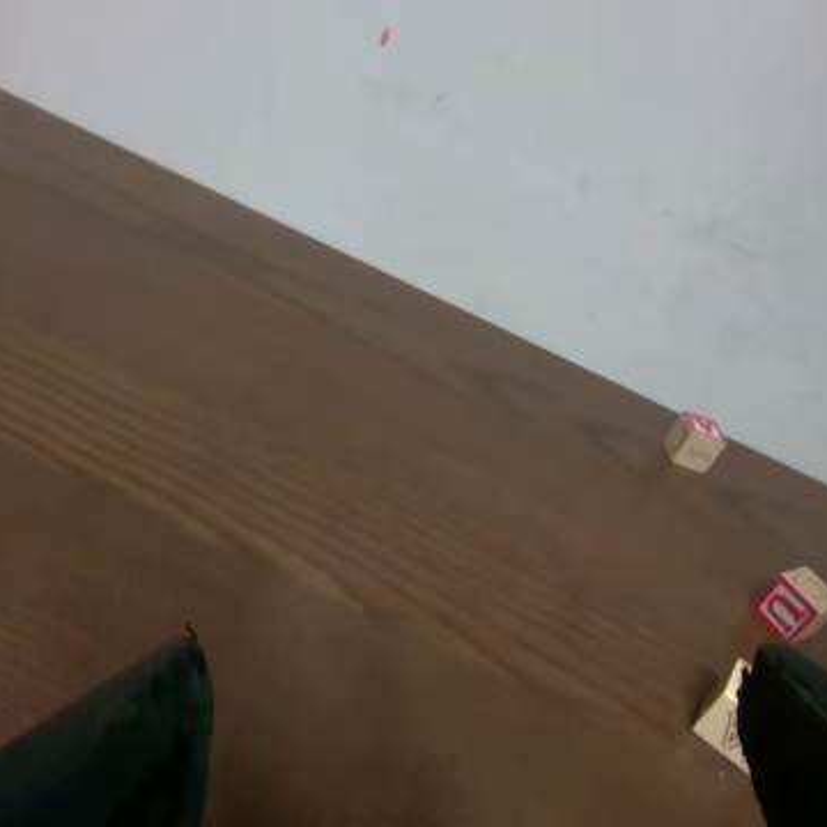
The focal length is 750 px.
The red-lettered cube at (798, 605) lies to the gripper's right.
The remaining forward travel before the fingers are even with the red-lettered cube at (798, 605) is 0.255 m.
